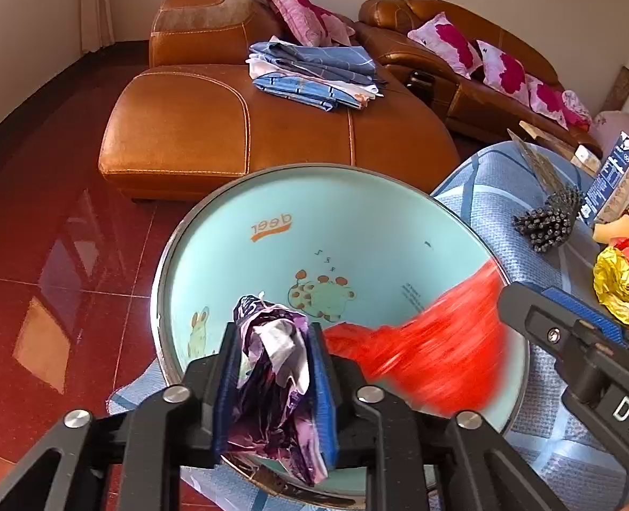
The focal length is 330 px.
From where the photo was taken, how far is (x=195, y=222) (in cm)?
17.4

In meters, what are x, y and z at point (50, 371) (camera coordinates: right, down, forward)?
(-0.608, 0.281, 0.555)

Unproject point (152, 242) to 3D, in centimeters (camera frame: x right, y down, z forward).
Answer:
(-46.6, -3.8, 87.2)

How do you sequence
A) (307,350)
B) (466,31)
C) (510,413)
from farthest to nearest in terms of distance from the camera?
(466,31) → (510,413) → (307,350)

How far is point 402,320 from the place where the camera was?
29.6cm

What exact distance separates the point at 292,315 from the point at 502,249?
7.29 inches

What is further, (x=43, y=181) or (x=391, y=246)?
(x=43, y=181)

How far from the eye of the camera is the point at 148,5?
5.410 feet

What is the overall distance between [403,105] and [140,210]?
0.89m

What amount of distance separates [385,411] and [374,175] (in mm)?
195

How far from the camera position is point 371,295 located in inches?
12.37

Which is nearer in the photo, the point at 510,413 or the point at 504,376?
the point at 510,413

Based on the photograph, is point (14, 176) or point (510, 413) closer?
point (510, 413)

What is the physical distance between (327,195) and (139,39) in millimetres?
2595

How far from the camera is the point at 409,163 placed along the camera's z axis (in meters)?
0.81

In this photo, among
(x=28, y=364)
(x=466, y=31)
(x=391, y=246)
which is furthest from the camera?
(x=466, y=31)

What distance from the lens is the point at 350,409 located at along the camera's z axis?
77 millimetres

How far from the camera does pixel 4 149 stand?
3.237 ft

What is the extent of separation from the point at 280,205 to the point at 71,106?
1.87 meters

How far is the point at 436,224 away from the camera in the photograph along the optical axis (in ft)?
0.80

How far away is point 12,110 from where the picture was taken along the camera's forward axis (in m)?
1.02

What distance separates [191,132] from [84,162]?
0.73m

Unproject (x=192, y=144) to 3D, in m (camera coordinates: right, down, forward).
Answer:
(-0.272, -0.252, 0.681)
